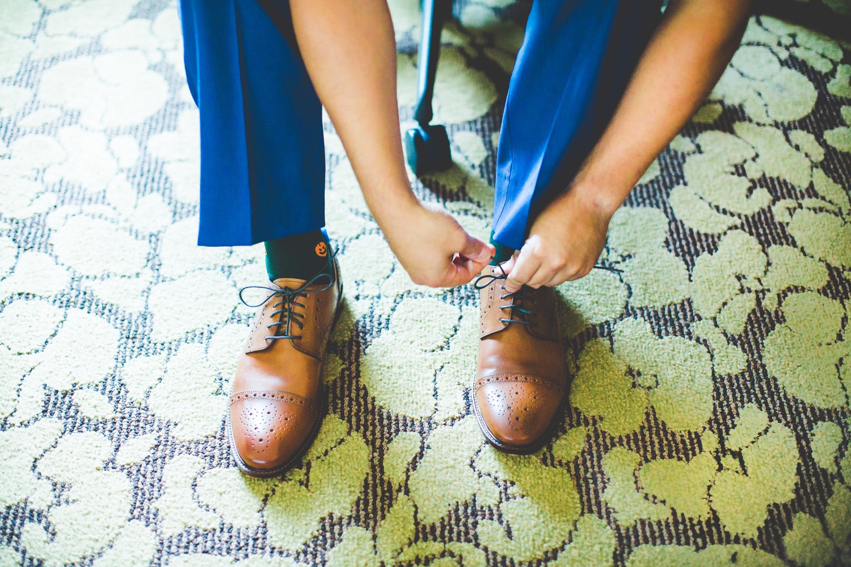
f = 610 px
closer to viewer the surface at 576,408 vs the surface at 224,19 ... The surface at 224,19
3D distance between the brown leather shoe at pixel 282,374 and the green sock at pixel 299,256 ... 5.3in
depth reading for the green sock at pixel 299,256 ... 27.2in
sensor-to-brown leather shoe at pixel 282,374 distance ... 26.1in
